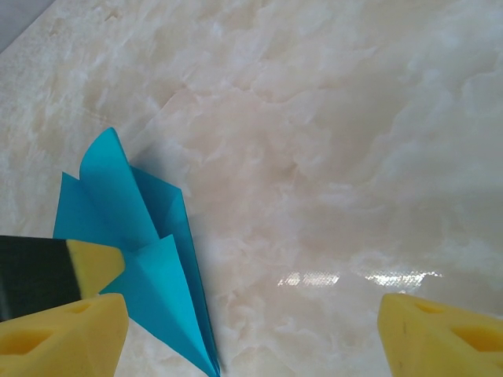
Query: Identify whether the paper located at column 149, row 275 is left or right of the gripper in the image.
Result: left
Query: In the direction the fingers point, how far is the paper located at column 149, row 275 ahead of the jaws in inches?
Result: 3.6
